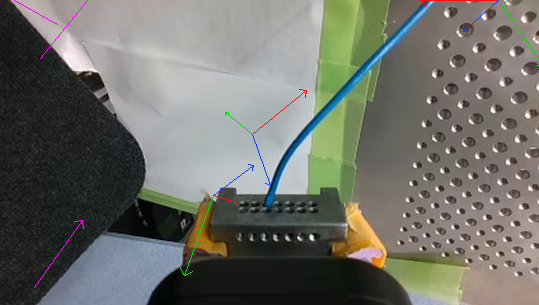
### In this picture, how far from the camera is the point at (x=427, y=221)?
13.4 in

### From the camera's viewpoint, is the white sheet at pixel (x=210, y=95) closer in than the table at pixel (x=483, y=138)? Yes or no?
no

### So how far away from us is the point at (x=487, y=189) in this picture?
11.7 in

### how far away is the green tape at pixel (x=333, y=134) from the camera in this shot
12.6 in

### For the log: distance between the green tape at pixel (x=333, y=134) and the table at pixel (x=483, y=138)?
4.3 in

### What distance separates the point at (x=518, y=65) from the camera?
9.1 in

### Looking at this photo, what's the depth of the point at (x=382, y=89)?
10.9 in

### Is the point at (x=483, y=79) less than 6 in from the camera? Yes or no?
no

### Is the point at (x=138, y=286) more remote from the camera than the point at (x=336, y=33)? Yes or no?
yes

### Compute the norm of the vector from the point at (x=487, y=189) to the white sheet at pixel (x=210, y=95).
9.7 in

